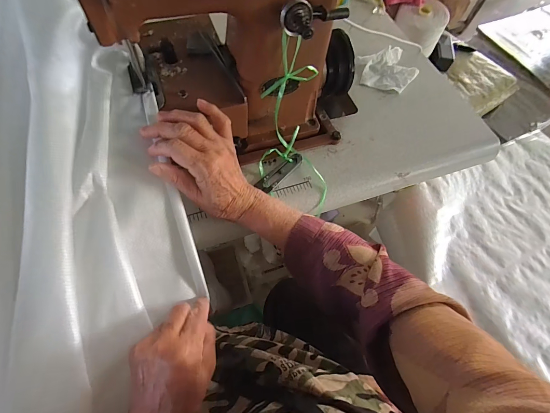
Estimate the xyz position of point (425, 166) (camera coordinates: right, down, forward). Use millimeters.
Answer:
(235, -62, 455)

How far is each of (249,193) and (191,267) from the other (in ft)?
0.362

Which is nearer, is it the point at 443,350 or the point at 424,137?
the point at 443,350

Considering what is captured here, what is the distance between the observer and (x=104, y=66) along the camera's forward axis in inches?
14.25

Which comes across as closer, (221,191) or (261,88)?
(221,191)

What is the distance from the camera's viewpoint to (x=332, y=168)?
432 millimetres

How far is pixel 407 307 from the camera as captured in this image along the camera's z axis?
11.51 inches

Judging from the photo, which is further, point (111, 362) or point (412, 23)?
point (412, 23)

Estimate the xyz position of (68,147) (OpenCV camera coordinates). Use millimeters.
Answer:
(-217, -63, 308)

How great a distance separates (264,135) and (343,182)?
0.135 m

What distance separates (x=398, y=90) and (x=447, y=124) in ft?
0.335

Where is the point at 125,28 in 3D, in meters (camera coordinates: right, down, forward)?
(-0.137, -0.164, 0.269)

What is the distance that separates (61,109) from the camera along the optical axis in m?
0.317

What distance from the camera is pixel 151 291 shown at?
31.9 centimetres

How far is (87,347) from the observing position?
27.5 centimetres

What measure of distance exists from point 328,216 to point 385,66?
501 mm

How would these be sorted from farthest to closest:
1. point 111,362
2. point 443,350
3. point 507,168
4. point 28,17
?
1. point 507,168
2. point 28,17
3. point 111,362
4. point 443,350

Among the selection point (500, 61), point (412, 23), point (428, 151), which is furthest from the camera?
point (500, 61)

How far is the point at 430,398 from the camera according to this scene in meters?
0.233

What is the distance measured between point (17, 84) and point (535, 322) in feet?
2.873

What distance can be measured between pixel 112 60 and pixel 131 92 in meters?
0.063

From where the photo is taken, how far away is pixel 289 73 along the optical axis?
1.148ft

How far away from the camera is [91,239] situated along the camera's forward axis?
0.290m
